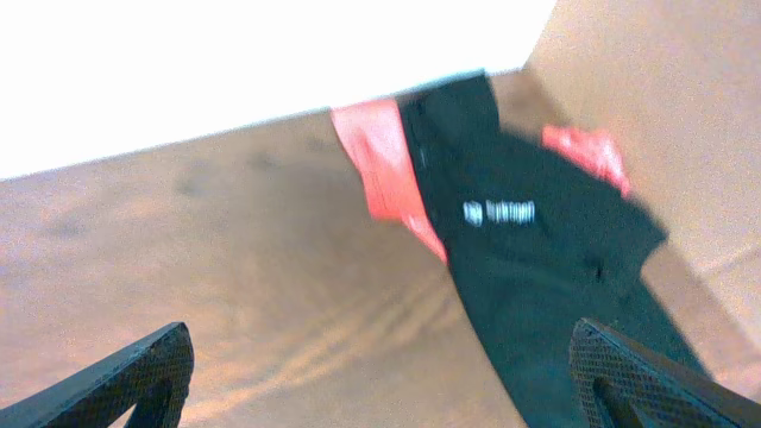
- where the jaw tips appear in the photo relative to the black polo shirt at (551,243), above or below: below
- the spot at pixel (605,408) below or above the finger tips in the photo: below
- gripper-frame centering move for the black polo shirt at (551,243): right by 20.0cm, down by 14.7cm
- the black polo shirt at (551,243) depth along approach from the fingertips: 32.2cm
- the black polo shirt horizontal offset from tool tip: right by 20.0cm
